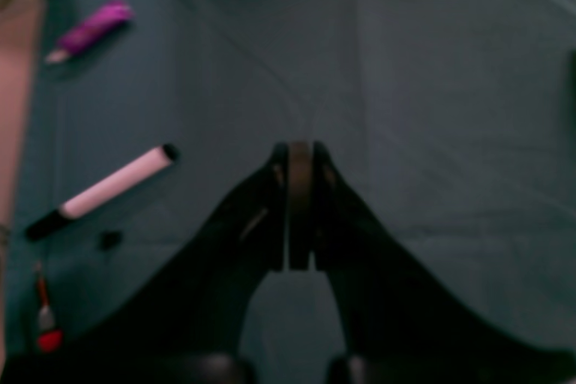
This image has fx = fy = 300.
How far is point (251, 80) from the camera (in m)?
0.244
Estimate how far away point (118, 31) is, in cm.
27.3
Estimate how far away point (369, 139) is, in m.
0.220
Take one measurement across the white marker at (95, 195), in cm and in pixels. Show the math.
True size ~ 15.1 cm
Opposite edges: (27, 237), (175, 148)
Size in pixels = sqrt((175 - 27)**2 + (237 - 148)**2) = 173 px
